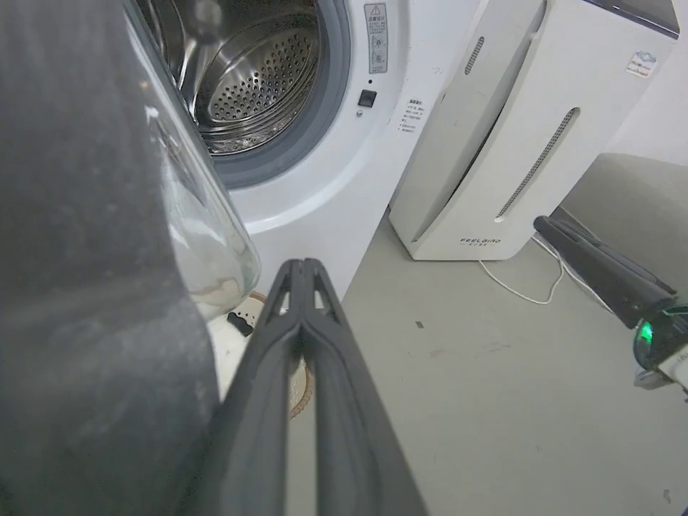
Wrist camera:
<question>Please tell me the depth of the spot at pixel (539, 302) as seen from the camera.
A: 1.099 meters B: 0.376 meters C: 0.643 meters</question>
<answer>A</answer>
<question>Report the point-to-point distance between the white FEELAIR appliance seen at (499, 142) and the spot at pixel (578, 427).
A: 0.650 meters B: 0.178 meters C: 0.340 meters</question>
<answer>A</answer>
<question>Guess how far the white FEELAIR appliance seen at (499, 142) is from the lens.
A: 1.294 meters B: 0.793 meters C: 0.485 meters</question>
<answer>B</answer>
